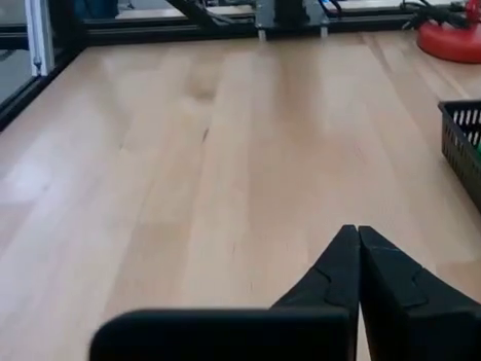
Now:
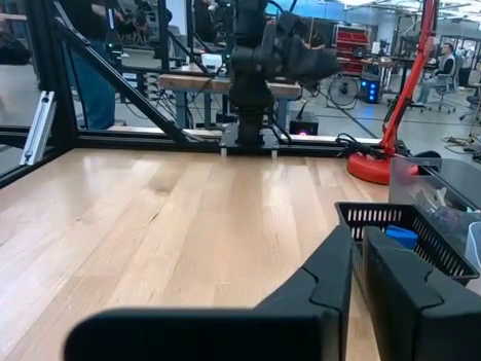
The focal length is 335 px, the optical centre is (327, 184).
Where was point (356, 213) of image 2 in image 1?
[463, 114]
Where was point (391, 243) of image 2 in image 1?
on the gripper
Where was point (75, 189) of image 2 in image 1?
[104, 104]
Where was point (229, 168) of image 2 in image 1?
[274, 57]
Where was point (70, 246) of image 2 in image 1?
[121, 183]
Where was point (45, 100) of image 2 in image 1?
out of view
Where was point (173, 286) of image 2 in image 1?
[256, 232]
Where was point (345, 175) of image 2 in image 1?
[417, 53]
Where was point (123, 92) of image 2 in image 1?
out of view
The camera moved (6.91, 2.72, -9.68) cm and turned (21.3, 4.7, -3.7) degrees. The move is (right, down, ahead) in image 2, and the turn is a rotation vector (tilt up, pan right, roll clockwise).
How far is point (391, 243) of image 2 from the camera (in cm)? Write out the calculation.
Same point in image 1: it moves with the camera, so can't triangulate
Estimated depth: about 9.1 cm
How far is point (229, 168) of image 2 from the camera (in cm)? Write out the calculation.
Same point in image 1: (274, 57)
Lens distortion: small
Corrected for the turn = (274, 57) rotated by (-21.3, -4.7, 3.7) degrees = (254, 182)
Disparity in x = 254 - 229 = 25 px
Pixels from centre = 254 - 327 = -73 px
Depth = (focal length * move right - pixels from centre * move ahead) / disparity = (335 * 6.91 - (-73) * (-9.68)) / 25 = (2314.85 - 706.64) / 25 = 1608.21 / 25 = 64.3 cm
